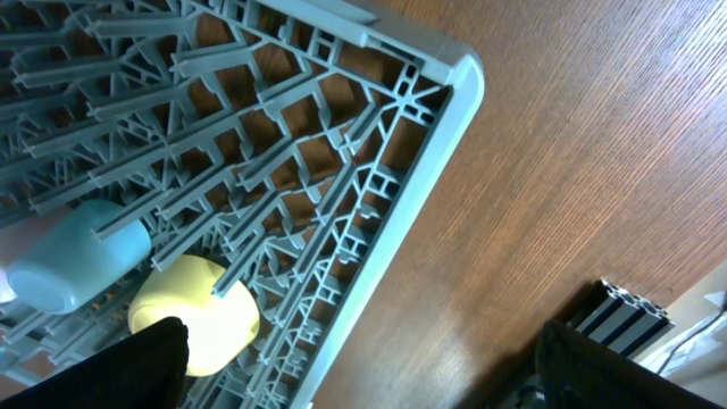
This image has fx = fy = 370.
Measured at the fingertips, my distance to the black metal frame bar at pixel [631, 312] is 30 cm.
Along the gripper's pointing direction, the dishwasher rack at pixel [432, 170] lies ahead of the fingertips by 19 cm.
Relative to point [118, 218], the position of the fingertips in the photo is lower.
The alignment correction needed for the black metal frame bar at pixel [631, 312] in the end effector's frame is 22 cm right and 13 cm down.
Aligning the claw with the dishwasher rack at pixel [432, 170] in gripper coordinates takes 5 cm right and 2 cm down.
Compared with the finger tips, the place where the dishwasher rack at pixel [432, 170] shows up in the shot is higher.
